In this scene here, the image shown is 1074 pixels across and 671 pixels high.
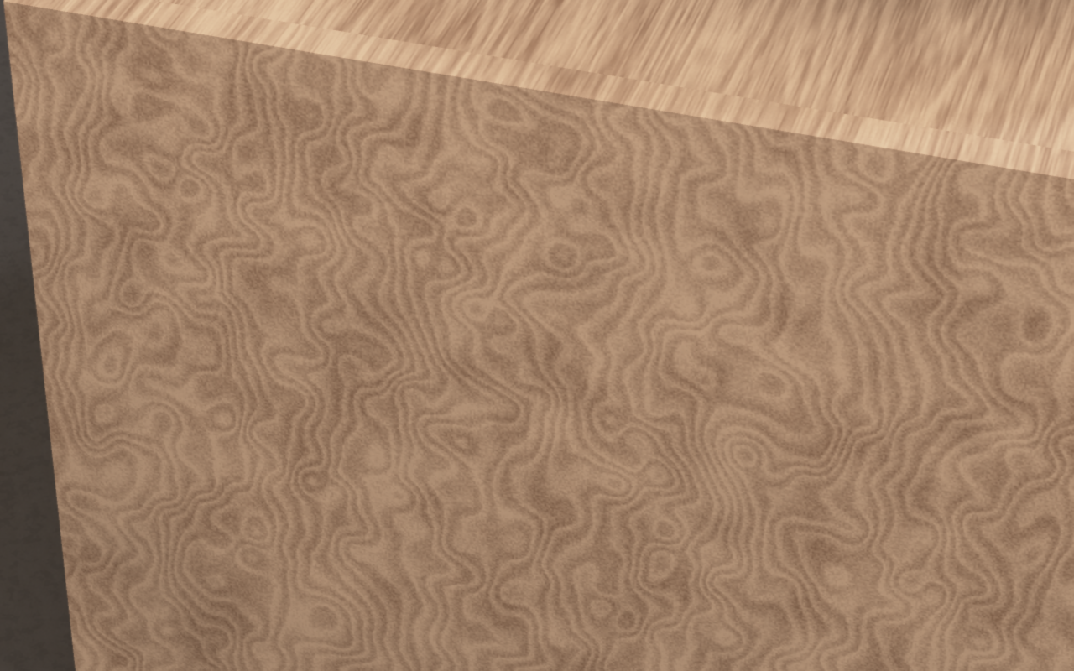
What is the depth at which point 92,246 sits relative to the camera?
1.895 feet

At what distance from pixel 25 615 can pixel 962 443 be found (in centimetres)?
26.0

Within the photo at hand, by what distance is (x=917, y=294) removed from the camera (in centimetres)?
52.6

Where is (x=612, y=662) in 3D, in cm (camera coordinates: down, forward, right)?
(6.8, 60.0, 1.6)

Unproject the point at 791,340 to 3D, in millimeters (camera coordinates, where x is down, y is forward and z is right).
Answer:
(1, 540, 48)

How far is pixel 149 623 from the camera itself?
2.082 feet

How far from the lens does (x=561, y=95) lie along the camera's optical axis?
1.721ft

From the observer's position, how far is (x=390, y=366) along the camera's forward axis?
573 mm

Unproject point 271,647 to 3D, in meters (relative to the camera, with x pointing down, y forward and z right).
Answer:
(0.068, 0.628, -0.058)

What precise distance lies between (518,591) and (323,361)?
6.5cm

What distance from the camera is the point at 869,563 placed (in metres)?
0.56

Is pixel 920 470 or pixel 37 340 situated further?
pixel 37 340

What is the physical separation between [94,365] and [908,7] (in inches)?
7.19

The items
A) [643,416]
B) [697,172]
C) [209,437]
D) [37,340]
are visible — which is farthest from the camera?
[37,340]

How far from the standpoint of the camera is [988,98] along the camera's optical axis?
52.6cm

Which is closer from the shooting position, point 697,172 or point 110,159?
point 697,172

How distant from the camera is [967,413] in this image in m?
0.54

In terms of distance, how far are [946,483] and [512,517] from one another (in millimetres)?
92

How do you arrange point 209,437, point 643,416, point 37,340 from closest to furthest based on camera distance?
point 643,416 → point 209,437 → point 37,340

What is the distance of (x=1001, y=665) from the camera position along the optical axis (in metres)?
0.57

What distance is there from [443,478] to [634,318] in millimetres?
62

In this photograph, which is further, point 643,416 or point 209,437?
point 209,437

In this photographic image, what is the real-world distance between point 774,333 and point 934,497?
0.05 metres
